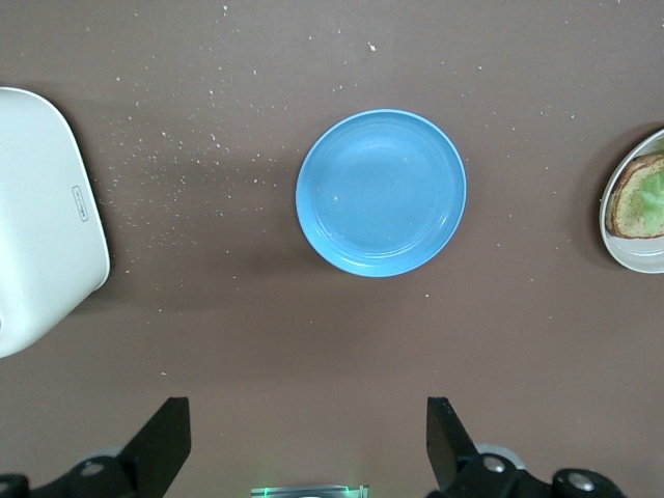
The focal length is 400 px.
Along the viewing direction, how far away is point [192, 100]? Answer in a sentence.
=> From where the picture was taken, point [192, 100] is about 0.434 m away.
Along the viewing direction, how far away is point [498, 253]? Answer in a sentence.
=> From where the picture was taken, point [498, 253] is about 0.533 m away.
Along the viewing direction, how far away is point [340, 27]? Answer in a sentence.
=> From where the picture was taken, point [340, 27] is about 0.420 m away.
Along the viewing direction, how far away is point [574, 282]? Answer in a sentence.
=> From where the picture was taken, point [574, 282] is about 0.559 m away.
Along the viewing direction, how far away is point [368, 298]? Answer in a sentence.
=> From where the picture was taken, point [368, 298] is about 0.543 m away.
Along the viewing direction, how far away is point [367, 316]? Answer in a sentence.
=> From where the picture was taken, point [367, 316] is about 0.553 m away.
